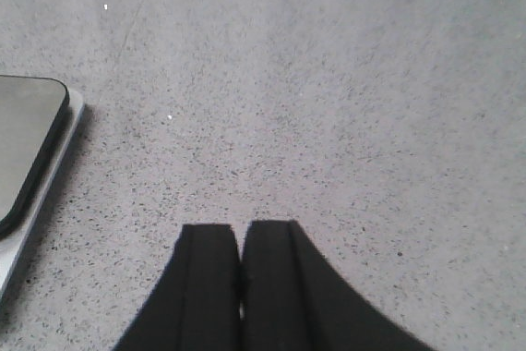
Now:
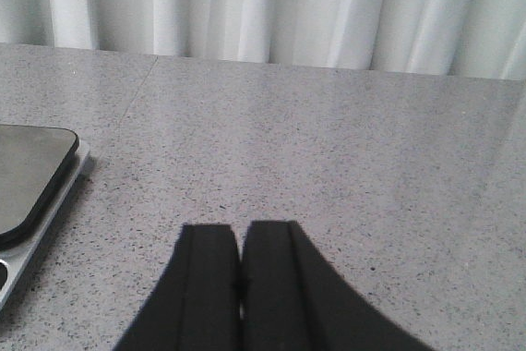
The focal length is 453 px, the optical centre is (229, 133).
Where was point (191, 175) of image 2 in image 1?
[200, 130]
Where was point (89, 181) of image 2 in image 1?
[86, 139]
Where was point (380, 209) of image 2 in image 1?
[413, 173]
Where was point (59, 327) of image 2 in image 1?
[58, 329]
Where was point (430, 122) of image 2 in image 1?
[478, 49]
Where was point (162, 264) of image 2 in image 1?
[167, 249]
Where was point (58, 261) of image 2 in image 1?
[55, 246]
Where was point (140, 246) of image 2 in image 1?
[143, 225]
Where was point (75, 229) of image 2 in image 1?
[72, 203]
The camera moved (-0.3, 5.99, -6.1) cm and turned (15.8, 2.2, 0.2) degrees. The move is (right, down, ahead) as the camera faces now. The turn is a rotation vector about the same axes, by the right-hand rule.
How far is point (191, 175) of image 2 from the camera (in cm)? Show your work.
In image 1: (200, 130)
Lens distortion: small
With the camera's turn undone = (200, 130) rotated by (-15.8, -2.2, -0.2) degrees = (181, 258)
Parallax in y = 258 - 175 = 83 px
Pixels from centre = 258 - 133 = 125 px
Depth = (focal length * move down - pixels from centre * move ahead) / parallax = (453 * 5.99 - 125 * (-6.1)) / 83 = (2713.47 - (-762.5)) / 83 = 3475.97 / 83 = 41.9 cm
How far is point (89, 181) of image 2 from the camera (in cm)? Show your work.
In image 1: (86, 139)
Lens distortion: small
With the camera's turn undone = (86, 139) rotated by (-15.8, -2.2, -0.2) degrees = (60, 269)
Parallax in y = 269 - 181 = 88 px
Pixels from centre = 269 - 133 = 136 px
Depth = (focal length * move down - pixels from centre * move ahead) / parallax = (453 * 5.99 - 136 * (-6.1)) / 88 = (2713.47 - (-829.6)) / 88 = 3543.07 / 88 = 40.3 cm
